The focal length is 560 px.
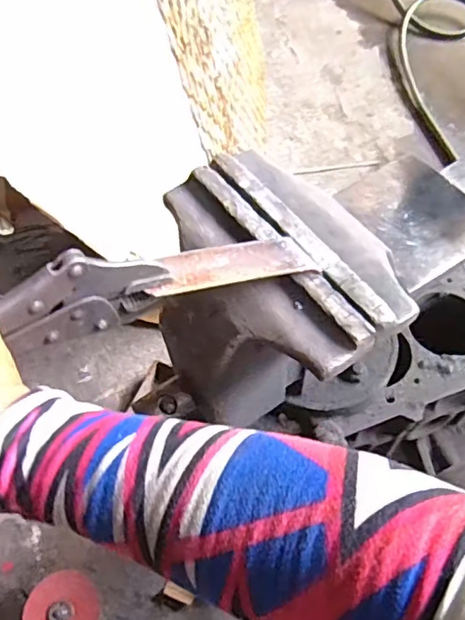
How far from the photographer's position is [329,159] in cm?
130.5

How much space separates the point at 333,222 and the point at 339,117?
104.8cm

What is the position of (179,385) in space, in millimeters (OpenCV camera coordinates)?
(-46, 65, 481)

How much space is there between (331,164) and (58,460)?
1.162 metres

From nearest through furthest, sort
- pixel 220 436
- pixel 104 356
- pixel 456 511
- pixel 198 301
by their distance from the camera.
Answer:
pixel 456 511, pixel 220 436, pixel 198 301, pixel 104 356

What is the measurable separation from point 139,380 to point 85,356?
0.356 feet

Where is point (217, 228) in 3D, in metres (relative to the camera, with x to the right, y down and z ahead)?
(-0.011, -0.062, 0.429)

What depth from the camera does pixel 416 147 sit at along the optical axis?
1.297 metres

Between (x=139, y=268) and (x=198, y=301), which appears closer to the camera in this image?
(x=139, y=268)

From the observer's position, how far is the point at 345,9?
1676 mm

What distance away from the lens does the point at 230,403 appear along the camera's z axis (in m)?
0.456

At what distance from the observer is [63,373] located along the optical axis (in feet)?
3.174

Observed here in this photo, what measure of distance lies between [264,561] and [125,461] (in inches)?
2.95

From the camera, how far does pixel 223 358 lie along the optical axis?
405 millimetres

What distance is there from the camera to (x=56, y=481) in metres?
0.247

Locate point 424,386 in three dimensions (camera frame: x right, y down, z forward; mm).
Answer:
(212, 85, 609)

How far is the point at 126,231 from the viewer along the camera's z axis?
85.8 cm

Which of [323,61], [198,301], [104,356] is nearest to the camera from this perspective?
[198,301]

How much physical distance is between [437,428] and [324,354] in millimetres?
409

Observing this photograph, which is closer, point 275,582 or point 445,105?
point 275,582

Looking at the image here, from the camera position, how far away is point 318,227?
0.419m

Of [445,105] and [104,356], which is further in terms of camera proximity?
[445,105]
